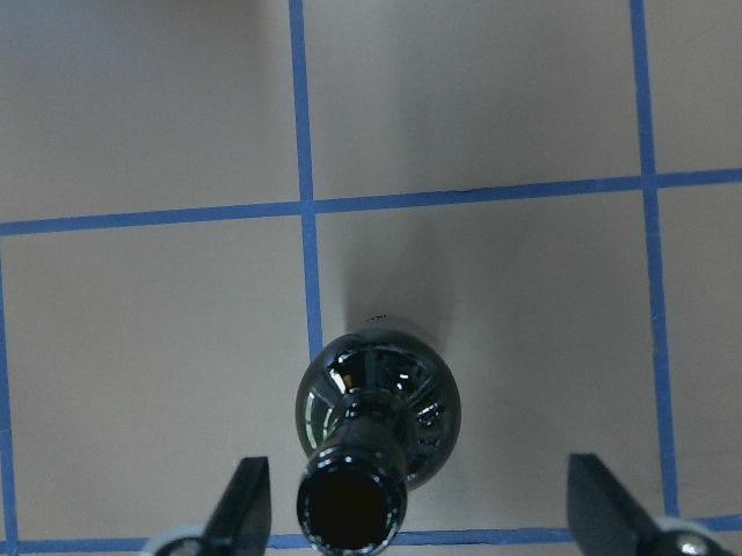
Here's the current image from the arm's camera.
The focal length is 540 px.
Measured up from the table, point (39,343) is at 0.0 cm.
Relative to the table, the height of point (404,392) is 16.5 cm.
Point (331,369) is 16.0 cm above the table.
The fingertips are 21.9 cm off the table.
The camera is 38.0 cm above the table.
